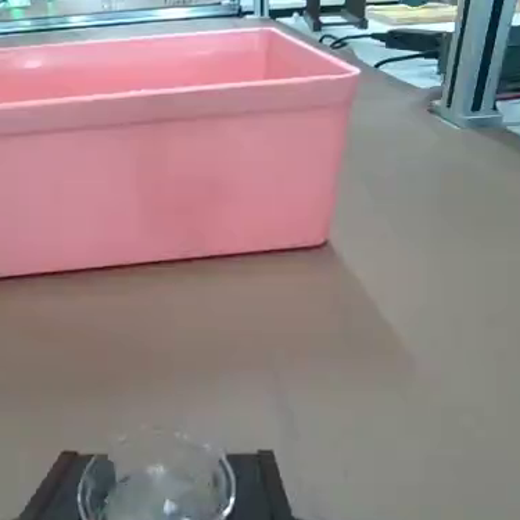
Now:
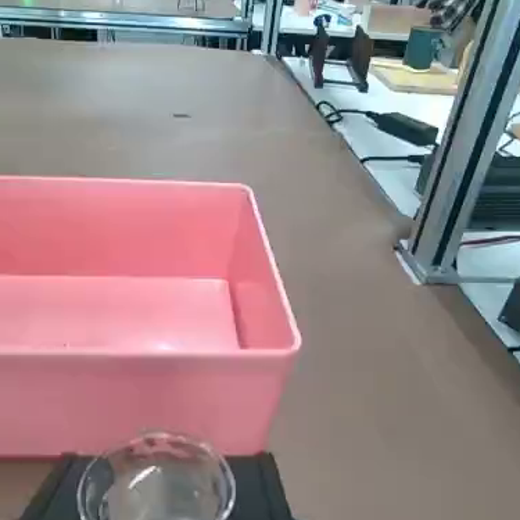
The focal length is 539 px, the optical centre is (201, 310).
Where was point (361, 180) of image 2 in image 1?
[378, 76]
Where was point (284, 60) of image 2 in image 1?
[279, 19]
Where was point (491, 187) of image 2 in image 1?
[517, 43]
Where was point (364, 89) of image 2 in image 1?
[364, 26]
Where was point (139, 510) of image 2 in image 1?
moved
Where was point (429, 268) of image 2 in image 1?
[468, 113]
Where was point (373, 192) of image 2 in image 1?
[393, 81]
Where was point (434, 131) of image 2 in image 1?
[444, 35]
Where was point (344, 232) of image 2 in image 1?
[371, 106]
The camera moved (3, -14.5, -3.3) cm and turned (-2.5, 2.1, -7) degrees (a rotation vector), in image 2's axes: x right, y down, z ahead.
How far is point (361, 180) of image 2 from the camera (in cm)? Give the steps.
In image 1: (378, 76)
Lens distortion: small
Without the rotation = (378, 76) rotated by (2.5, -2.1, 7) degrees = (388, 73)
Shift in y = 73 - 180 = -107 px
Pixels from centre = 73 - 310 = -237 px
Depth = (focal length * move down - pixels from centre * move ahead) / shift = (539 * (-14.5) - (-237) * (-3.3)) / (-107) = (-7815.5 - 782.1) / (-107) = -8597.6 / (-107) = 80.4 cm
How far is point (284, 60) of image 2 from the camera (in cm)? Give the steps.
In image 1: (279, 19)
Lens distortion: small
Without the rotation = (279, 19) rotated by (2.5, -2.1, 7) degrees = (298, 1)
Shift in y = 1 - 60 = -59 px
Pixels from centre = 1 - 310 = -309 px
Depth = (focal length * move down - pixels from centre * move ahead) / shift = (539 * (-14.5) - (-309) * (-3.3)) / (-59) = (-7815.5 - 1019.7) / (-59) = -8835.2 / (-59) = 149.7 cm
